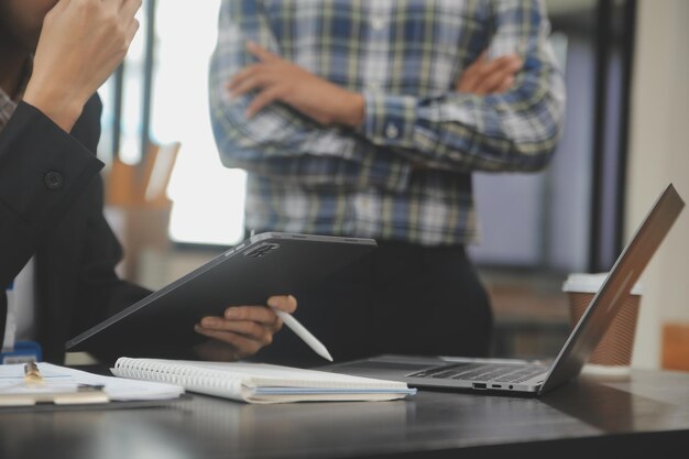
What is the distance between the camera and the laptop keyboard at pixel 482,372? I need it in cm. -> 135
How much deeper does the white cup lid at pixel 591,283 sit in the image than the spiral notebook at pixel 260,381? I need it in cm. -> 45
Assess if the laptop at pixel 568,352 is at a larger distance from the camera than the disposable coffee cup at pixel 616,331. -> No.
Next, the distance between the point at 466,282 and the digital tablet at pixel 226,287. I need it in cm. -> 68
